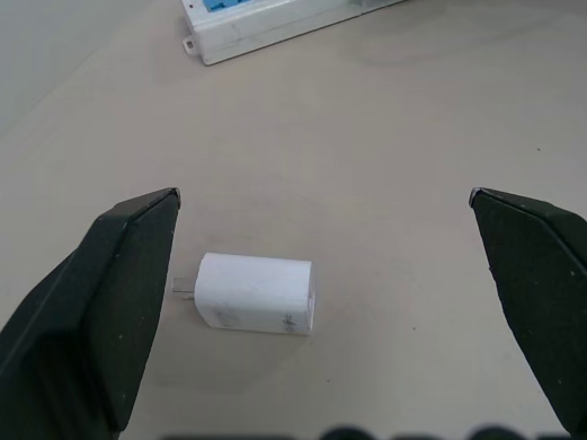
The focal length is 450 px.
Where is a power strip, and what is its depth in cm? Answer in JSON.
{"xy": [242, 11], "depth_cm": 29.6}
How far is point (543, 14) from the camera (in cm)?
30.6
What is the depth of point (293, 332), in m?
0.19
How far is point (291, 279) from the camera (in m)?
0.18
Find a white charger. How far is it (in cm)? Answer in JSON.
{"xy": [240, 292], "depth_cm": 17.9}
